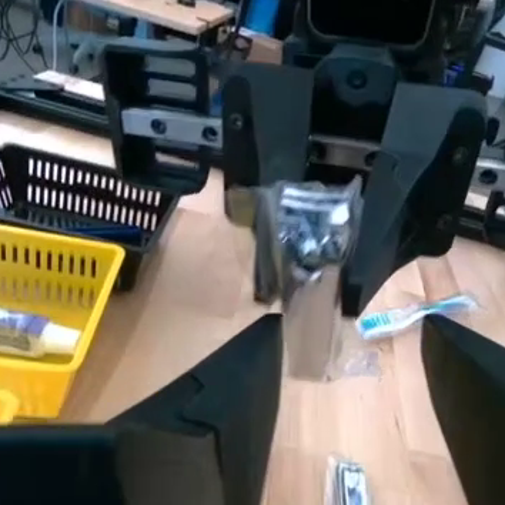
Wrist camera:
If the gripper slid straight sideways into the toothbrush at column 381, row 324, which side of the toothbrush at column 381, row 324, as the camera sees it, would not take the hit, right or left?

right

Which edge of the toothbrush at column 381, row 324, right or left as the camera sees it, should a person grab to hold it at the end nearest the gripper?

left

